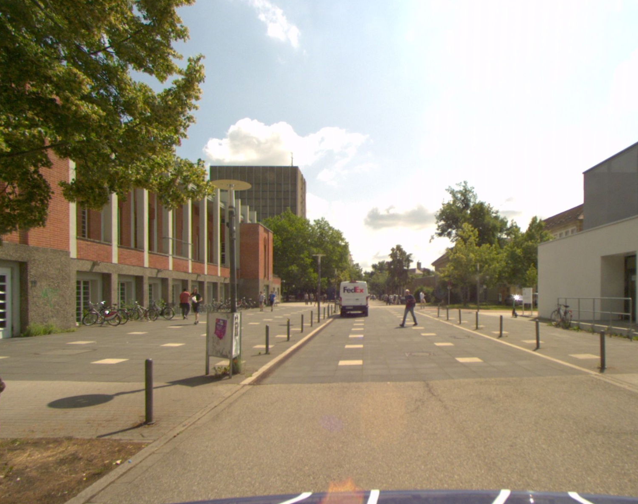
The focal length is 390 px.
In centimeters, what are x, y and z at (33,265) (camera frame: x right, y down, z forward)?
(-945, 59, 1472)

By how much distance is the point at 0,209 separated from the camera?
4.60 m

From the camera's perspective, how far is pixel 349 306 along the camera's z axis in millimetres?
26617

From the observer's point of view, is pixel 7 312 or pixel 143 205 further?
pixel 7 312

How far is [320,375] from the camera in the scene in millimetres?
8151

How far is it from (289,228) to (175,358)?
229 feet

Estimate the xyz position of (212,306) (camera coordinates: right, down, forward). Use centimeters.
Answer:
(-834, 449, 3253)

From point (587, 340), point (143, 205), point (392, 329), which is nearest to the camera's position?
point (143, 205)

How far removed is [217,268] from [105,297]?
14.5m

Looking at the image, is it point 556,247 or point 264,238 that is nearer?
point 556,247

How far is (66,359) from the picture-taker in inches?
424

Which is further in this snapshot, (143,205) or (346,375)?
(346,375)

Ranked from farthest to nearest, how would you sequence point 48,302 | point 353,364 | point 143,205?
point 48,302 > point 353,364 > point 143,205

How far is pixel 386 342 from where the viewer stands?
13.2 meters

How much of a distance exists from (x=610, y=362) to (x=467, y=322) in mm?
11950

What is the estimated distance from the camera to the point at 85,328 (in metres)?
18.8

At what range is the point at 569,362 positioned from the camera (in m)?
8.03

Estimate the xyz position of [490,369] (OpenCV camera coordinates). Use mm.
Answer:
(3778, 2569, 7750)

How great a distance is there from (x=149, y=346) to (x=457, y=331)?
11.6m

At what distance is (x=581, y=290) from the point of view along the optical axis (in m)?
16.8

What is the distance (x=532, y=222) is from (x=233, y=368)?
132 ft

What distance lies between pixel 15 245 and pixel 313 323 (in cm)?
1813

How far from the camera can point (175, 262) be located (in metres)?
28.8
